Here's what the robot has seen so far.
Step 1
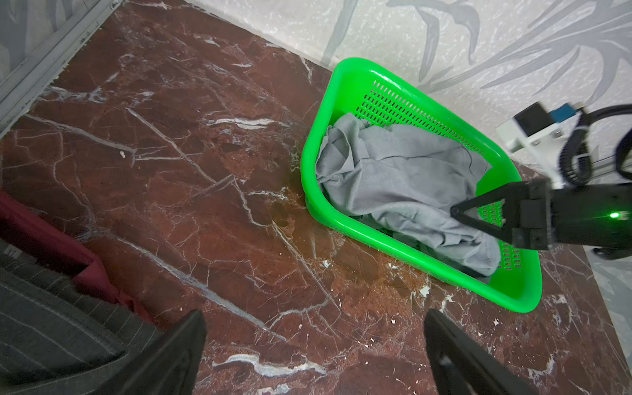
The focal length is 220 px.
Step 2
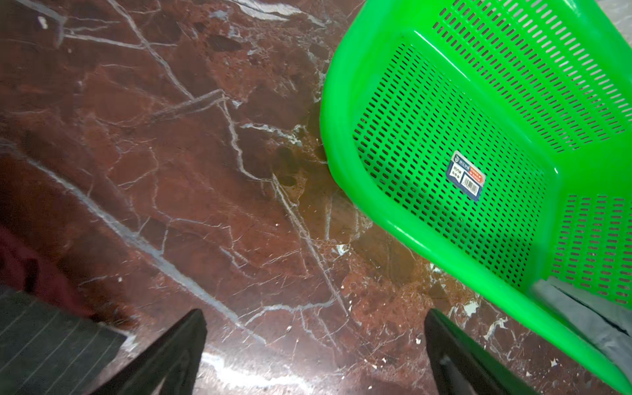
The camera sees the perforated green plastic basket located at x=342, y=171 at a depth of 11.7 centimeters.
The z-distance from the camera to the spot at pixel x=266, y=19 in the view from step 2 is 21.0 centimeters.
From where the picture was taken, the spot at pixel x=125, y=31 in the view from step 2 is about 17.4 centimeters away.
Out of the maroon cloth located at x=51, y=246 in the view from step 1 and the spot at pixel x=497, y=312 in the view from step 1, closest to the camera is the maroon cloth located at x=51, y=246 in the view from step 1.
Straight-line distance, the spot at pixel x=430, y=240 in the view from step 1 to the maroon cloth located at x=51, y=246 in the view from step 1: 39.6 centimeters.
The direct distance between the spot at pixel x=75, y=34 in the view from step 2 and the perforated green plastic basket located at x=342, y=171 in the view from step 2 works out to 22.1 centimeters.
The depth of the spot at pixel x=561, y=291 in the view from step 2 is 22.6 centimeters.
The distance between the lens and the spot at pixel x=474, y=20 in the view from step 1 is 39.0 centimeters.
